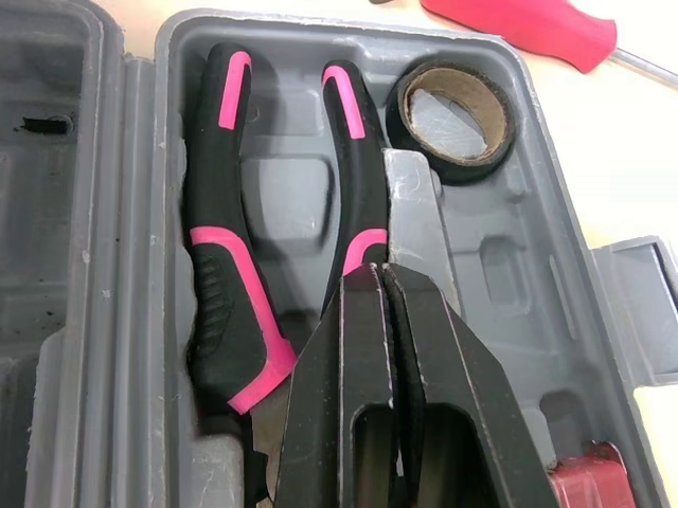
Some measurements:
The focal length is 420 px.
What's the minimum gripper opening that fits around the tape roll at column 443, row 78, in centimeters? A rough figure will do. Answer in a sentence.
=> To fit around the tape roll at column 443, row 78, the fingers should spread 4 centimeters.
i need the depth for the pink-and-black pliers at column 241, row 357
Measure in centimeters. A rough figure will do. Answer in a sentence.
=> From the viewpoint of this photo, the pink-and-black pliers at column 241, row 357 is 9 centimeters away.
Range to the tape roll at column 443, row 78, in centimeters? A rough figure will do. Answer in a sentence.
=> Along the camera's viewing axis, the tape roll at column 443, row 78 is 13 centimeters out.
